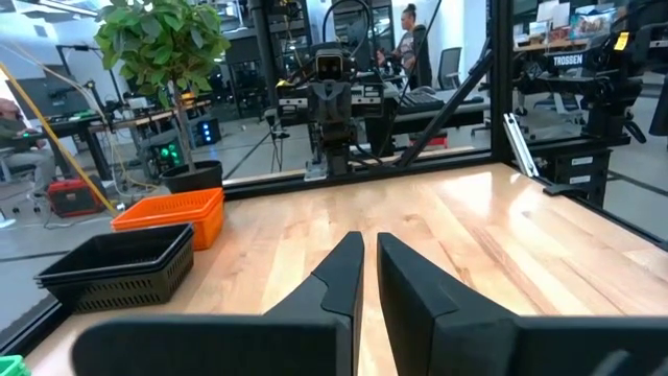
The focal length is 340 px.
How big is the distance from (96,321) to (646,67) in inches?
35.68

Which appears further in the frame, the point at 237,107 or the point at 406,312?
the point at 237,107

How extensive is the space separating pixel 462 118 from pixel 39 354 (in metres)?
1.050

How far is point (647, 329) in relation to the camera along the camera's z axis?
0.113 ft

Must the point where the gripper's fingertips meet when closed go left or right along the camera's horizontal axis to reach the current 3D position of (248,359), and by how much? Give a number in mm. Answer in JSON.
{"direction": "left", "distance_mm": 20}

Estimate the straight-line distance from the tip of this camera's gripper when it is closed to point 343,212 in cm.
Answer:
51.2

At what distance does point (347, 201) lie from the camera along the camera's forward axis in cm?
67.6

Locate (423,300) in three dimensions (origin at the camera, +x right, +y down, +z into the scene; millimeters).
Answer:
(16, 20, 63)

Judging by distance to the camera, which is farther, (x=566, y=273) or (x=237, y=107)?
(x=237, y=107)

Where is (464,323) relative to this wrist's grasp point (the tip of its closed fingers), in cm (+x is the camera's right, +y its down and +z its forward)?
(0.8, 0.0, -6.1)

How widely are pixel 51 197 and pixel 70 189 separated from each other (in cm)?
23.3

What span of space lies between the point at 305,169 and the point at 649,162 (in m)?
3.421

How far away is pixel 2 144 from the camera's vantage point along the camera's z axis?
3569 mm

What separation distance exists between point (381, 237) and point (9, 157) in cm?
497.1

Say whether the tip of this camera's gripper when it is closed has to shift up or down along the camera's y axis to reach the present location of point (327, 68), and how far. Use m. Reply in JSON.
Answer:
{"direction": "up", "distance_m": 0.231}

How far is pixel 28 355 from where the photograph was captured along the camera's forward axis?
37.1 cm

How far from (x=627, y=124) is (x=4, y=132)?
5046 millimetres

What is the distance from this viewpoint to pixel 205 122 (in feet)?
14.948

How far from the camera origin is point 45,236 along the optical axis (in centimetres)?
316.4

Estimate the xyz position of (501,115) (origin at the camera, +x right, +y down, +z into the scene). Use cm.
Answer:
(36.1, -16.6, 73.7)

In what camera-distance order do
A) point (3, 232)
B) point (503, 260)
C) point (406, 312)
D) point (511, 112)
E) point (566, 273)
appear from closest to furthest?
point (406, 312), point (566, 273), point (503, 260), point (511, 112), point (3, 232)

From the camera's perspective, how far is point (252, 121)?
4481mm

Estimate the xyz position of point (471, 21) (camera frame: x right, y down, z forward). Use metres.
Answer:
(1.605, -2.028, 4.004)

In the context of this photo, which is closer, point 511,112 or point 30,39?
point 511,112

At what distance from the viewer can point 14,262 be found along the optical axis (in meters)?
2.683

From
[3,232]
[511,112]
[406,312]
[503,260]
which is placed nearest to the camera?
[406,312]

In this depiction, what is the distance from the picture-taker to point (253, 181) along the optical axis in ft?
2.757
